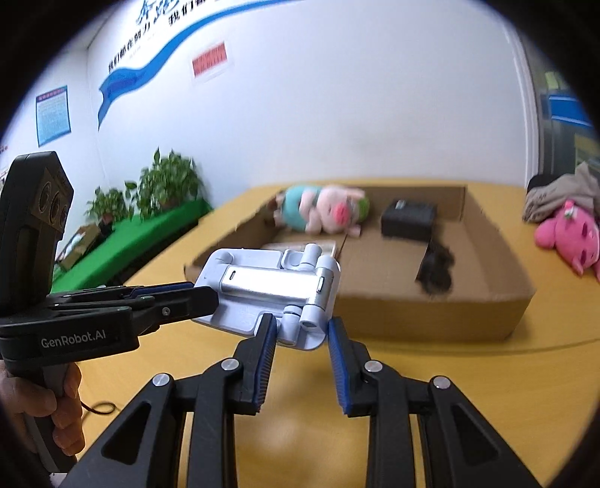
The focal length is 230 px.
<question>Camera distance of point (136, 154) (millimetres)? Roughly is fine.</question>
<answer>1232 millimetres.</answer>
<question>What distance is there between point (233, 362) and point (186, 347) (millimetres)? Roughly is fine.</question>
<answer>261 millimetres.</answer>
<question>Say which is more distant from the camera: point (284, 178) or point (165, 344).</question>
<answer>Point (284, 178).</answer>
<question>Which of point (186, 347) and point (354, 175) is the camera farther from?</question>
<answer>Point (354, 175).</answer>
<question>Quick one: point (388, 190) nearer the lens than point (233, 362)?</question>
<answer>No.</answer>
